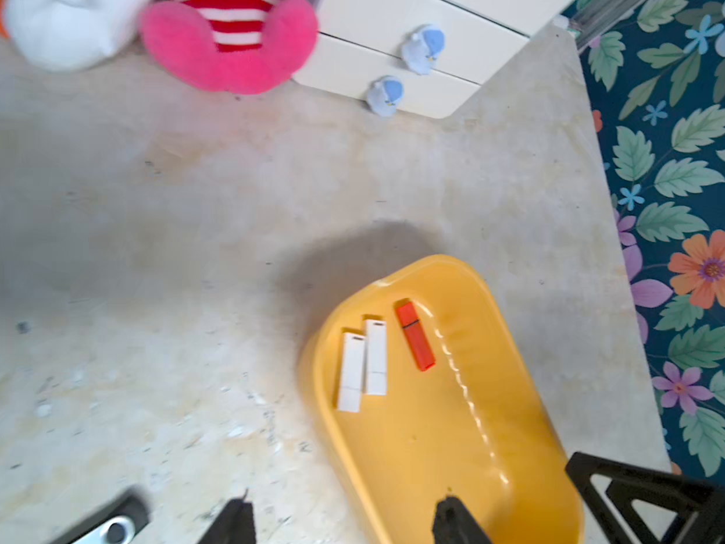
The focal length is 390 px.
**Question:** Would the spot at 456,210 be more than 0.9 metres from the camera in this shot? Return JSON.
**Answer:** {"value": false}

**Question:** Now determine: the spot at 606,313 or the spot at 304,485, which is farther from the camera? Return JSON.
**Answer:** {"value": "spot at 606,313"}

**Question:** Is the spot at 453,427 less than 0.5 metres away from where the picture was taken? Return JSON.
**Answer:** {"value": true}

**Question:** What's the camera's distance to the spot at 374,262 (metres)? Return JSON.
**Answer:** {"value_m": 0.340}

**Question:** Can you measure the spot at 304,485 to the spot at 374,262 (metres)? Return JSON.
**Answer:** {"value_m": 0.173}

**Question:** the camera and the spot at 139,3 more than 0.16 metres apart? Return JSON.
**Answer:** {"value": true}

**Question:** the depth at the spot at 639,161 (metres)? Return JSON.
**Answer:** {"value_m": 0.564}

